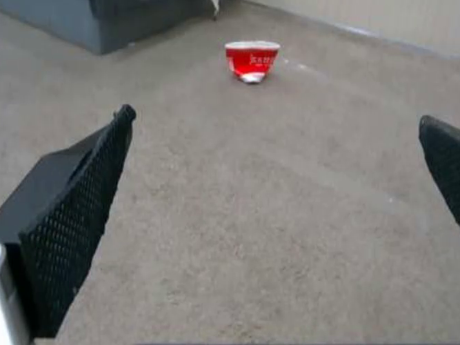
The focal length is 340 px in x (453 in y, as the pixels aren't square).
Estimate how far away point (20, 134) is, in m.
0.724
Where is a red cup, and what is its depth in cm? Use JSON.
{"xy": [252, 58], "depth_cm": 95.1}
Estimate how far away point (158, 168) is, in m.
0.670
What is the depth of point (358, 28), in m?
1.351
